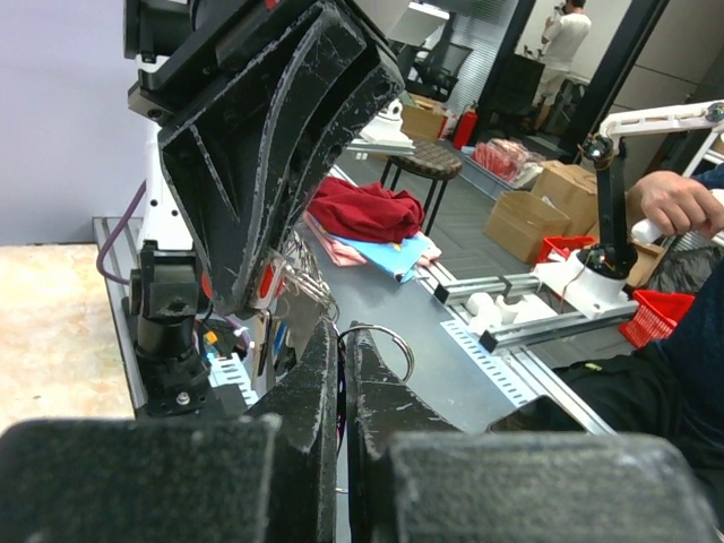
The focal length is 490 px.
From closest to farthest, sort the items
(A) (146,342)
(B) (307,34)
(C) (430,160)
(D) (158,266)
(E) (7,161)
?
1. (B) (307,34)
2. (D) (158,266)
3. (A) (146,342)
4. (E) (7,161)
5. (C) (430,160)

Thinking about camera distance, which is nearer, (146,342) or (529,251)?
(146,342)

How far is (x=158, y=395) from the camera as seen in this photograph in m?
0.509

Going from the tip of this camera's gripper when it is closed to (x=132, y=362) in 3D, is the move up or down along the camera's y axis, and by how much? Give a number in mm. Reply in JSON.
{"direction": "down", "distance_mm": 84}

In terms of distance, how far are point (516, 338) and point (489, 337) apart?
55 mm

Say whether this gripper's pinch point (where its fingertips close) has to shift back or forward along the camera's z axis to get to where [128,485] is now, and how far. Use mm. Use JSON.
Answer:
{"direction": "back", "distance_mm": 118}

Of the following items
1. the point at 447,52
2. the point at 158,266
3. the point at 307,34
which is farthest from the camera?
the point at 447,52

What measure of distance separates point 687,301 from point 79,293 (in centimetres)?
303.9

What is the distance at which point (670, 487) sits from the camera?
3.2cm

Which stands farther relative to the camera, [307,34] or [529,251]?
[529,251]

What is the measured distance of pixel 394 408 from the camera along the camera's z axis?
0.083 meters

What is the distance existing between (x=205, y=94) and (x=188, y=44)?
20 millimetres

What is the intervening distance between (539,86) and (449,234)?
7.353 ft

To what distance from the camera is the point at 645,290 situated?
2.962 meters

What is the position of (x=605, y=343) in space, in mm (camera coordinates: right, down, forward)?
(1237, 365, 2518)

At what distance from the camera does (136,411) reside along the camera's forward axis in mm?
497

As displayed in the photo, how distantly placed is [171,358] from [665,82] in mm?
4519

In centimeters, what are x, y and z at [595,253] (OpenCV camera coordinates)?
(43.2, -3.3, 91.9)

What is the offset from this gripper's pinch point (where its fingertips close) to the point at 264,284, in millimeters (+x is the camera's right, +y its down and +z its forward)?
(-34, -14, 48)

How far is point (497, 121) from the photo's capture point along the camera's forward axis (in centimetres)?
459.0

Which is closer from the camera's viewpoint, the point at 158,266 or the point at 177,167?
the point at 177,167

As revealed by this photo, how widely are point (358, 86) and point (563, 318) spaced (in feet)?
2.585

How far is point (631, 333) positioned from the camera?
2645 millimetres

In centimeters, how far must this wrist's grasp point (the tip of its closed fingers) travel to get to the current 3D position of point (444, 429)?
7.6

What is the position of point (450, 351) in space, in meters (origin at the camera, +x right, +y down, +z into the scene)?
(0.132, 0.119, 0.736)

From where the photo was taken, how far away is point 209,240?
208 mm

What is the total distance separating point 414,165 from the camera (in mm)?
1943
